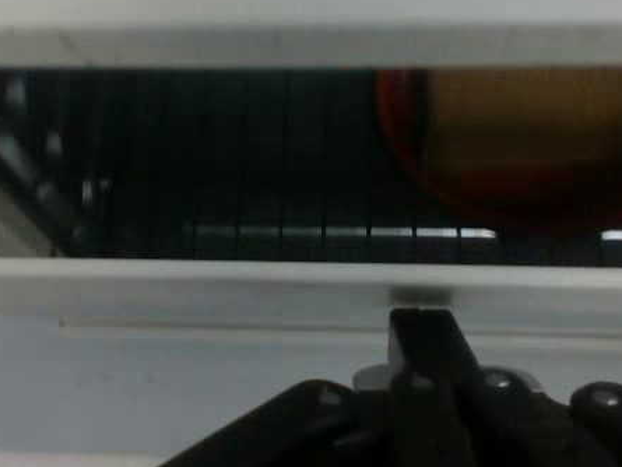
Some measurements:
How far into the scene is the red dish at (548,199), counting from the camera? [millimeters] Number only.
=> 423
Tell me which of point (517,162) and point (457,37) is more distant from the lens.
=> point (517,162)
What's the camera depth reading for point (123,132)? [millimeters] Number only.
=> 473
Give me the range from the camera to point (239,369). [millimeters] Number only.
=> 472
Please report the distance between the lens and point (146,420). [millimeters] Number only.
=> 465
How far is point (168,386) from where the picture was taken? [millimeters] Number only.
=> 471
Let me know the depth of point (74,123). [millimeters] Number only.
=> 392
